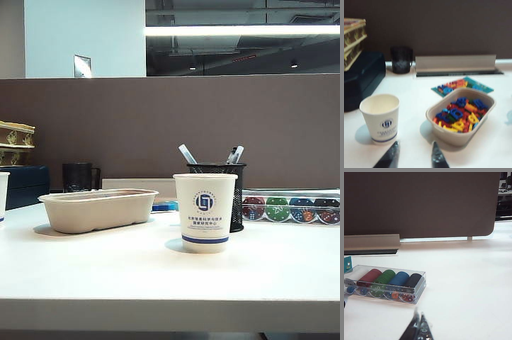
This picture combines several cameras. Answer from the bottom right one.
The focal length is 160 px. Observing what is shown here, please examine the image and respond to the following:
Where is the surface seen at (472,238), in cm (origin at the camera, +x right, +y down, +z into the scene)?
(20.9, -8.1, 73.9)

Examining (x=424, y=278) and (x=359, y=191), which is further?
(x=359, y=191)

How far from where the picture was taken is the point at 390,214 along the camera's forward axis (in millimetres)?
688

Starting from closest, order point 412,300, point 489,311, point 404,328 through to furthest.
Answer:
point 404,328
point 489,311
point 412,300

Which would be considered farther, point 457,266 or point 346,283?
point 457,266

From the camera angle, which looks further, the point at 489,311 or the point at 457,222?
the point at 457,222

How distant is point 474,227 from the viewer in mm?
700

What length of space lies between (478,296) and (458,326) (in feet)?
0.342

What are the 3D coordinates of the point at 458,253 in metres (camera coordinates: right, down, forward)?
(0.118, -0.010, 0.609)

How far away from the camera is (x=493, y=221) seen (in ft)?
2.252

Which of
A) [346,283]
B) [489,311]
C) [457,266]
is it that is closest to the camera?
[489,311]

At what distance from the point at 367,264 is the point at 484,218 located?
0.508 meters

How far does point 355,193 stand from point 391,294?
49.0cm

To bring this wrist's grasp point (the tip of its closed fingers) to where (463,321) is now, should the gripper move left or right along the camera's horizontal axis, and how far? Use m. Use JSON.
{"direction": "right", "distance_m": 0.074}

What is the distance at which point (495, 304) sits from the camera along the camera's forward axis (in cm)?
34.5

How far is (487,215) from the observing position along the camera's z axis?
676mm

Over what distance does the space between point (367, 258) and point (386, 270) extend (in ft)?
0.702

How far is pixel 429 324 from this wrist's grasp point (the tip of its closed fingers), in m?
0.230

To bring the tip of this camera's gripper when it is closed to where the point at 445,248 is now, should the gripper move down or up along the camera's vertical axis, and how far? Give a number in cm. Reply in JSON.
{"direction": "up", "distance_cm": 7.0}

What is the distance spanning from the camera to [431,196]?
2.130ft

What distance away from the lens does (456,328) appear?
29.6 cm

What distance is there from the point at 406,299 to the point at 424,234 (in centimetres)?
41.1

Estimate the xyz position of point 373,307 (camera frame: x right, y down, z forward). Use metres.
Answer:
(-0.120, 0.114, 0.361)

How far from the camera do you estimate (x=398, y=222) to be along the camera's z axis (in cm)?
70.3

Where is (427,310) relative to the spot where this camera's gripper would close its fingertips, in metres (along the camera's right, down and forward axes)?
(0.003, 0.080, 0.244)

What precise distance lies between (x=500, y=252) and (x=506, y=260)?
7.1cm

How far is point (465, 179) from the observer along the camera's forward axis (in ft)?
2.028
